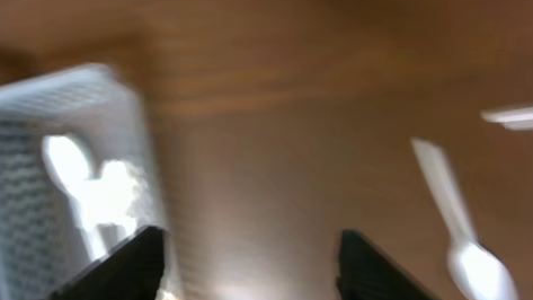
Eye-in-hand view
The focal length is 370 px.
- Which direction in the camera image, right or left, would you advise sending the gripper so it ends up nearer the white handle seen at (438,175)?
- Right
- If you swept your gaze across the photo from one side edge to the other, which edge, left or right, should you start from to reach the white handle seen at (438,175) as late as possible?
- Left
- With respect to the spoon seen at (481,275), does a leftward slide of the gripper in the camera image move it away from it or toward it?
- Away from it
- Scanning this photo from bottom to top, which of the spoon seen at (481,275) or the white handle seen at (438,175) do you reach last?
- The white handle
